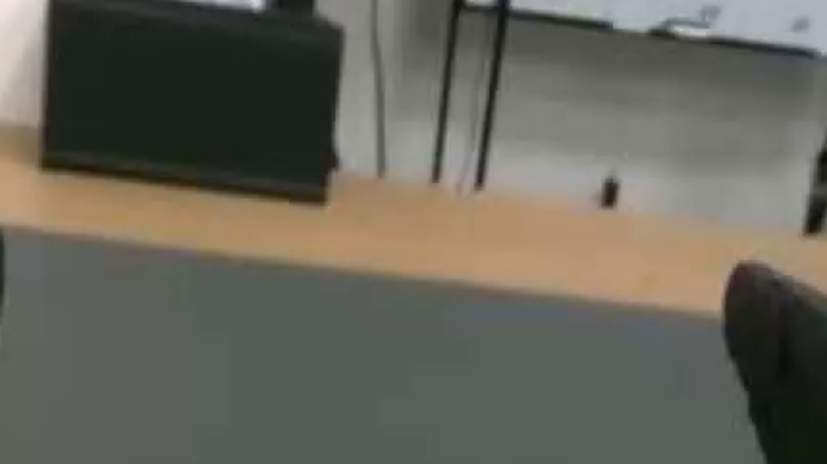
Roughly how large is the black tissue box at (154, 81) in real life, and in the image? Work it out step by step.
True size ≈ 19.9 cm
Opposite edges: (47, 68), (336, 105)
Apparent size = sqrt((336 - 47)^2 + (105 - 68)^2) = 291 px
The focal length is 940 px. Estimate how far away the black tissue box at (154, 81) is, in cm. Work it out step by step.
Depth = focal length * true size / apparent size = 940 * 19.9 / 291 = 64.3 cm
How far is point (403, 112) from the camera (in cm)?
310.8
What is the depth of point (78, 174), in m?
0.66
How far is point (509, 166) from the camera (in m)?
3.16
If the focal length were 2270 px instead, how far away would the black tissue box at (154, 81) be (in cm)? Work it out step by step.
Depth = focal length * true size / apparent size = 2270 * 19.9 / 291 = 155.2 cm
